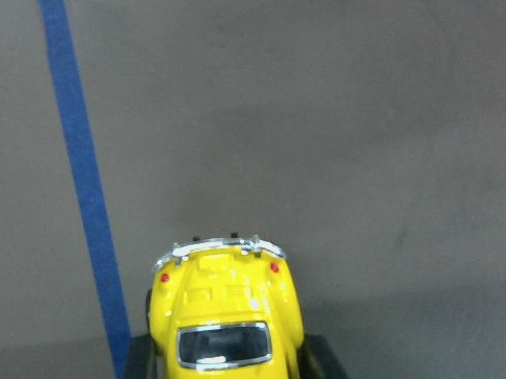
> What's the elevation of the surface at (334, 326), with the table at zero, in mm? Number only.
0
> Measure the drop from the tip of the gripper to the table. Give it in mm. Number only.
34
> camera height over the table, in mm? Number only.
175
